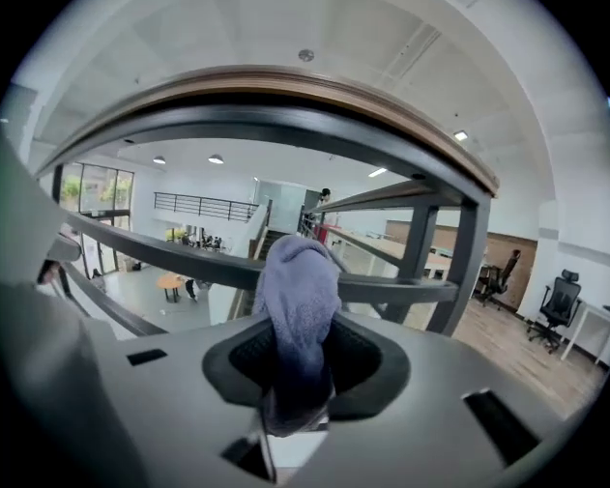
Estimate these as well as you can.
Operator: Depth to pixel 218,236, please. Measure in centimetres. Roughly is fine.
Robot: It's about 1069 centimetres away.
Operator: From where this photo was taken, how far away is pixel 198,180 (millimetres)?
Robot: That's 5671 millimetres.
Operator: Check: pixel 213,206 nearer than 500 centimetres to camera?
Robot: No.
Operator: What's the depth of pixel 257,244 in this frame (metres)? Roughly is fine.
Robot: I'd say 4.98 metres.
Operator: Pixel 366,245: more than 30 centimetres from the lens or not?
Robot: Yes.
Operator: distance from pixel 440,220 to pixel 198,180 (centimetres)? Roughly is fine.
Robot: Roughly 969 centimetres in a straight line.
